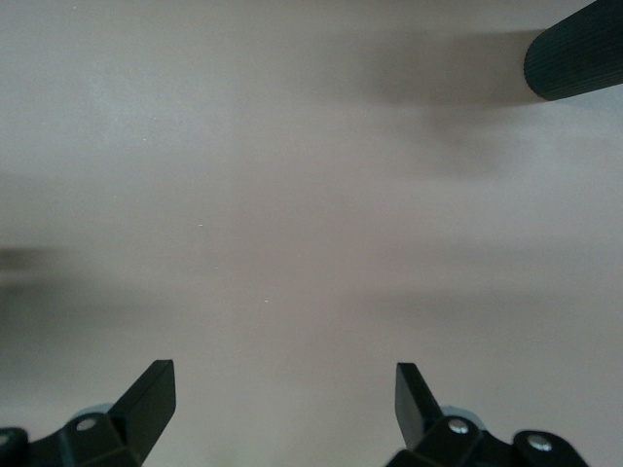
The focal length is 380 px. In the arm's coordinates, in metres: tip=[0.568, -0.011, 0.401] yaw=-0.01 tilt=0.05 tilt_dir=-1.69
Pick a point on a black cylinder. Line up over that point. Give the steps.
Black cylinder: pixel (574, 58)
Where the gripper would land: (305, 231)
Offset right in the image ≈ 0.293 m
Offset up in the image ≈ 0.203 m
Image right, in the arm's axes = (cos(yaw), sin(yaw)) = (cos(-0.01), sin(-0.01)) = (1.000, -0.010)
Image up, in the arm's axes = (-sin(yaw), cos(yaw)) = (0.010, 1.000)
Move = offset right × image right + offset up × image up = 0.293 × (1.000, -0.010) + 0.203 × (0.010, 1.000) = (0.295, 0.200) m
Target = tip + move = (0.568, -0.011) + (0.295, 0.200) = (0.863, 0.189) m
Length of the move = √(0.295² + 0.200²) = 0.356 m
Lined up before the move (within 0.02 m)? 0.356 ≥ 0.02, so no
